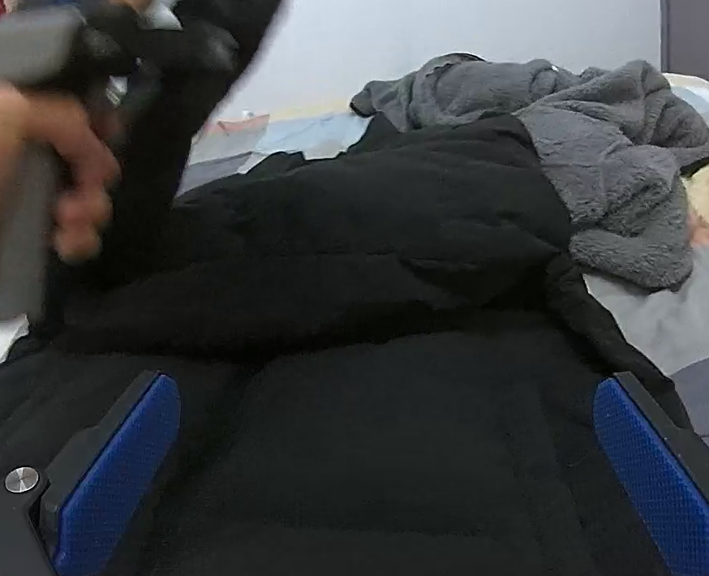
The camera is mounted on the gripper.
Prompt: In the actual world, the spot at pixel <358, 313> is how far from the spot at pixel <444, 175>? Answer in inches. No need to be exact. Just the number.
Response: 5

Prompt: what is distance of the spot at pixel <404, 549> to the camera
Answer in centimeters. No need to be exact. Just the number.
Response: 20

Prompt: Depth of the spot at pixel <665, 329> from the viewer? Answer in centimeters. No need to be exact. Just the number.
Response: 34

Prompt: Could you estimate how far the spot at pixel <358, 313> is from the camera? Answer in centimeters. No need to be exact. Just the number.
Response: 34

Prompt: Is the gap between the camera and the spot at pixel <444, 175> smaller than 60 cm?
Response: Yep.

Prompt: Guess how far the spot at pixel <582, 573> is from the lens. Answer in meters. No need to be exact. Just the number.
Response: 0.17

